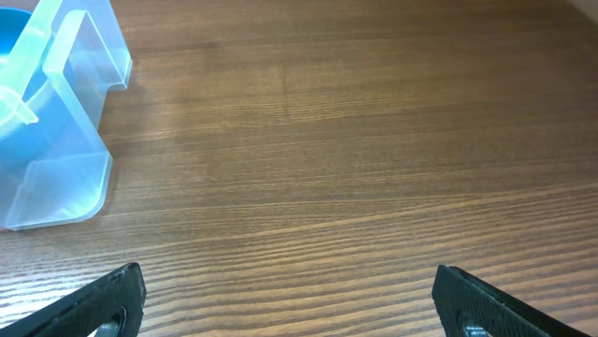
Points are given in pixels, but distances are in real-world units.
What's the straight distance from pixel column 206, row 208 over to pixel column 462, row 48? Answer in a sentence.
The distance separating pixel column 206, row 208 and pixel column 462, row 48 is roughly 39.4 centimeters.
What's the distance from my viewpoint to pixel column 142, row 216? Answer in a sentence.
Measured from the camera, pixel column 142, row 216 is 27.0 centimeters away.
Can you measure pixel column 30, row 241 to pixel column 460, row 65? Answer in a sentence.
The distance separating pixel column 30, row 241 and pixel column 460, row 65 is roughly 50.1 centimeters.
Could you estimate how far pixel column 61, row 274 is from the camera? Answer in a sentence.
The range from the camera to pixel column 61, row 274 is 24.1 centimeters.
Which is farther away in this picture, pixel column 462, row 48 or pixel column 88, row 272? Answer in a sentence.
Seen from the camera, of pixel column 462, row 48 and pixel column 88, row 272 the further one is pixel column 462, row 48.
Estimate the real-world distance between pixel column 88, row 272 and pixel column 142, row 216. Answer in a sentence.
distance from pixel column 88, row 272 to pixel column 142, row 216 is roughly 5.8 centimeters
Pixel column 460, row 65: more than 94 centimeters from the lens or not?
nope
